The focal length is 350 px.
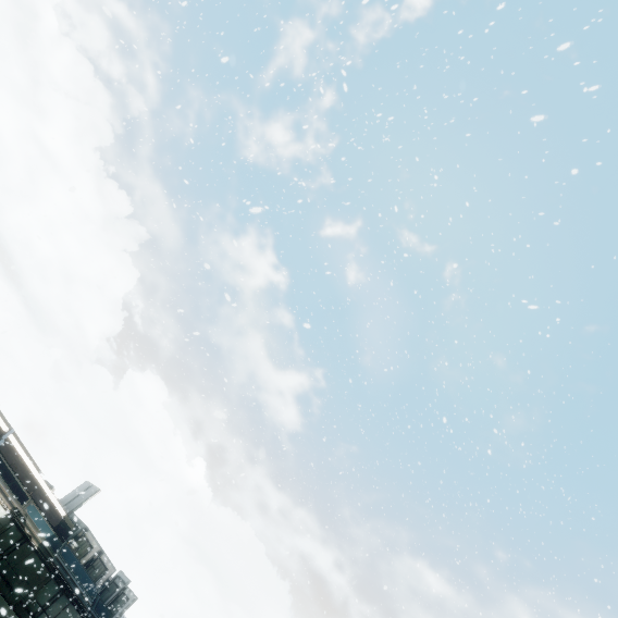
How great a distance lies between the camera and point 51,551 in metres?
18.5

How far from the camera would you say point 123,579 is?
31360 millimetres

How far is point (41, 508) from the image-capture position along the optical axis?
1965 cm

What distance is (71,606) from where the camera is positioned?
59.7 feet

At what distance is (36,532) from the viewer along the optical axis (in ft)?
59.5

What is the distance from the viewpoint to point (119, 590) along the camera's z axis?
71.2 ft

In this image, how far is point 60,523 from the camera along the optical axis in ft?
67.0

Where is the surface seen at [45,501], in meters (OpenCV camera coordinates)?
(-15.42, 11.28, 20.12)

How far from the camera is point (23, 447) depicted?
2287cm

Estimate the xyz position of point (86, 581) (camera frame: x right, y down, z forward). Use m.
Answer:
(-12.26, 15.06, 18.90)

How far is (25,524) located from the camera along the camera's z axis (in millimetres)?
17764

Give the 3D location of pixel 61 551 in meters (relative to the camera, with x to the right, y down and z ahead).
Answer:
(-13.17, 12.93, 18.27)
